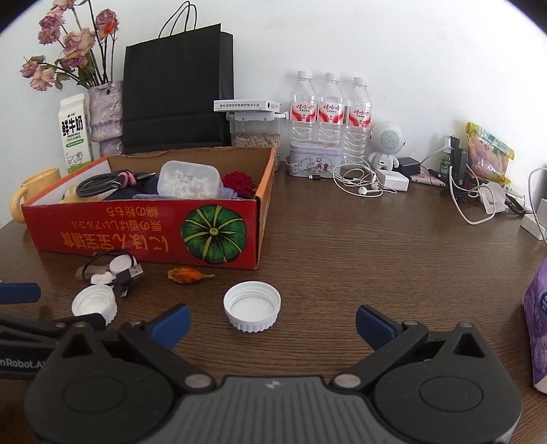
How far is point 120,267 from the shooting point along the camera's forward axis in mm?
212

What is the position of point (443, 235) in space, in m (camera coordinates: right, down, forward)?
(0.244, -0.016, 0.309)

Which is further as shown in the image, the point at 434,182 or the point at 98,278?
the point at 434,182

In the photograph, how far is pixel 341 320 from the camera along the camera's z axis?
0.609 feet

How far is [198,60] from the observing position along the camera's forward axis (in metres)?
0.392

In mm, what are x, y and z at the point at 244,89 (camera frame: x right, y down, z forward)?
(-70, -372, 517)

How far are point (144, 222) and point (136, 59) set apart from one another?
48.0cm

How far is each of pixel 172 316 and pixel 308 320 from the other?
0.112m

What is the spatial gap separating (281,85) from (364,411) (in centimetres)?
61.9

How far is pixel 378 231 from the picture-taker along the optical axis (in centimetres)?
30.9

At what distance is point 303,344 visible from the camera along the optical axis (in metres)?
0.166

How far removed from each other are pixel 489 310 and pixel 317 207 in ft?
0.871

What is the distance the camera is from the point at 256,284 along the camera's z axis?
196mm

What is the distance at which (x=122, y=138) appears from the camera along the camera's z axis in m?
0.509

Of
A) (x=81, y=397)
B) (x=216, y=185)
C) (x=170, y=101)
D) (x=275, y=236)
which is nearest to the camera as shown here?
(x=81, y=397)

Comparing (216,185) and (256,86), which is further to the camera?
(256,86)

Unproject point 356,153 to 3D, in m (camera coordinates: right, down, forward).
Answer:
(0.188, -0.214, 0.533)

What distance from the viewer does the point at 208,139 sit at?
0.481 metres

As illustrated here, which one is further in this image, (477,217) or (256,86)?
(256,86)

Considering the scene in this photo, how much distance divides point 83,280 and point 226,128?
41.5cm

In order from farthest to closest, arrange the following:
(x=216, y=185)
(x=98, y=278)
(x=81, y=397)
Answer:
(x=216, y=185) > (x=98, y=278) > (x=81, y=397)

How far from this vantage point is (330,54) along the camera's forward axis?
454 mm

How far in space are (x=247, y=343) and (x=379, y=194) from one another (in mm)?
375
